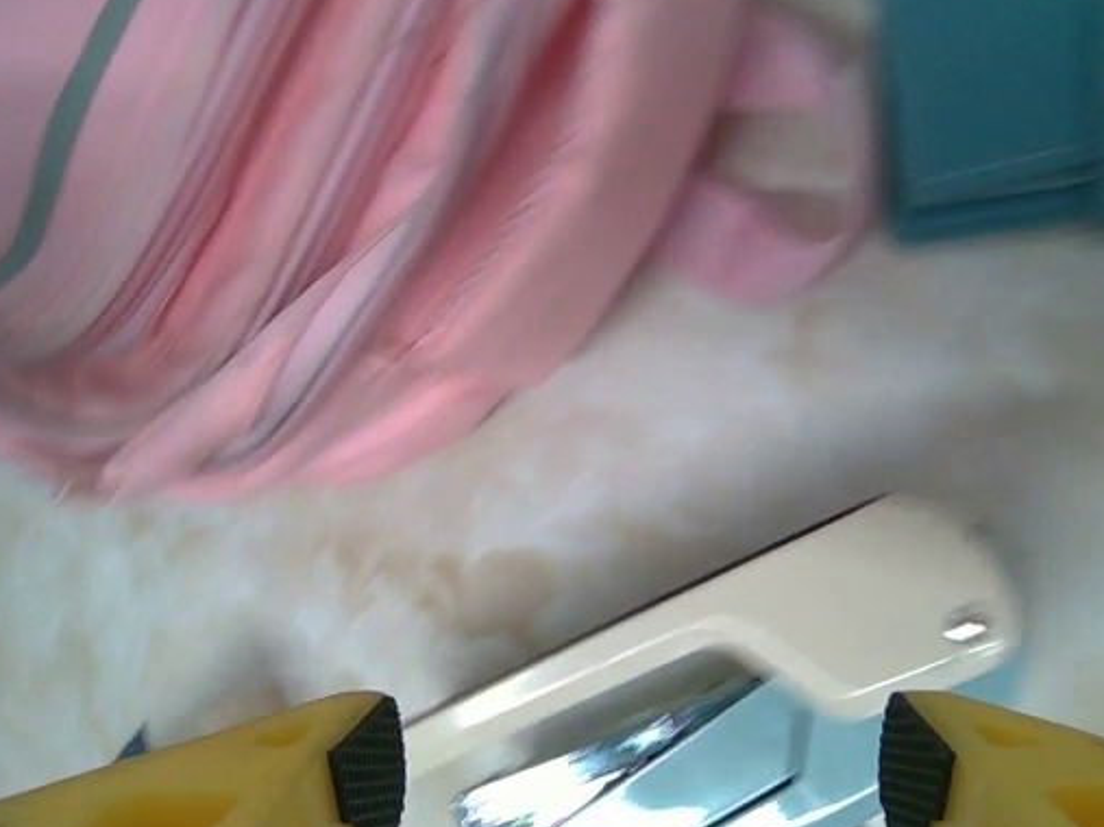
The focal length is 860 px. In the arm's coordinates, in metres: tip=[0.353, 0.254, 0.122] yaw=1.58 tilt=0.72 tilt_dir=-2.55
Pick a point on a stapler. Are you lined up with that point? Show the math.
Stapler: at (813, 643)
Spot straight below the gripper: (809, 648)
Offset right in the image ≈ 0.001 m
Offset up in the image ≈ 0.001 m
Image right, in the arm's axes = (cos(yaw), sin(yaw)) = (cos(1.58), sin(1.58)) = (-0.009, 1.000)
Image up, in the arm's axes = (-sin(yaw), cos(yaw)) = (-1.000, -0.009)
Move = offset right * image right + offset up * image up = 0.001 * (-0.009, 1.000) + 0.001 * (-1.000, -0.009) = (-0.001, 0.001) m
New position = tip + move = (0.353, 0.254) + (-0.001, 0.001) = (0.352, 0.255) m
Length of the move = sqrt((-0.001)^2 + 0.001^2) = 0.001 m
Lined up (within 0.02 m)? 0.001 < 0.02, so yes
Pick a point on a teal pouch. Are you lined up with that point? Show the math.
Teal pouch: at (1096, 66)
Spot straight below the gripper: (809, 648)
Offset right in the image ≈ 0.056 m
Offset up in the image ≈ 0.111 m
Image right, in the arm's axes = (cos(yaw), sin(yaw)) = (cos(1.58), sin(1.58)) = (-0.009, 1.000)
Image up, in the arm's axes = (-sin(yaw), cos(yaw)) = (-1.000, -0.009)
Move = offset right * image right + offset up * image up = 0.056 * (-0.009, 1.000) + 0.111 * (-1.000, -0.009) = (-0.112, 0.055) m
New position = tip + move = (0.353, 0.254) + (-0.112, 0.055) = (0.241, 0.309) m
Length of the move = sqrt((-0.112)^2 + 0.055^2) = 0.125 m
Lined up (within 0.02 m)? 0.125 >= 0.02, so no
